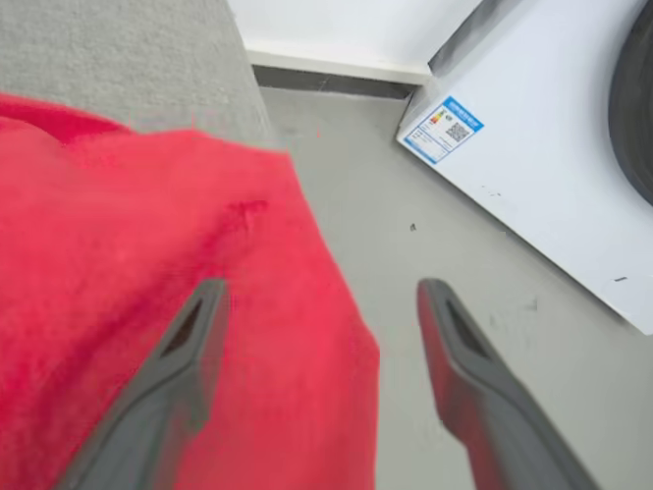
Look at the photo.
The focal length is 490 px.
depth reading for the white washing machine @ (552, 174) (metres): 0.784
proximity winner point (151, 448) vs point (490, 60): point (151, 448)
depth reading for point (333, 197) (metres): 0.739
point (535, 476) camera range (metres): 0.062
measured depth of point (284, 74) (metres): 0.757
